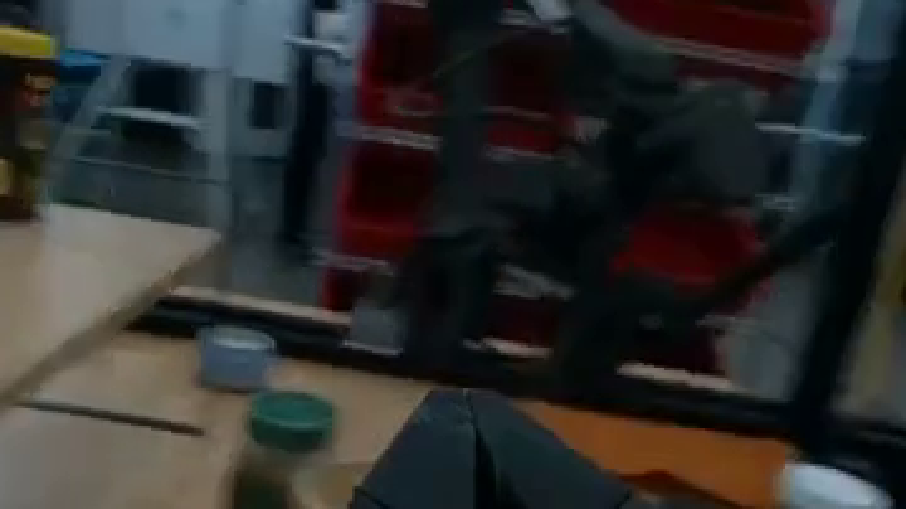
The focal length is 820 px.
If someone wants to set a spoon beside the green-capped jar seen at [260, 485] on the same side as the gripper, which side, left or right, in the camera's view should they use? right
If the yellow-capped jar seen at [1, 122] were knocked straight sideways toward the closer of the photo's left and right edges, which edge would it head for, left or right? left
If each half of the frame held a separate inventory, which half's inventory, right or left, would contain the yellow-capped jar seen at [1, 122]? left
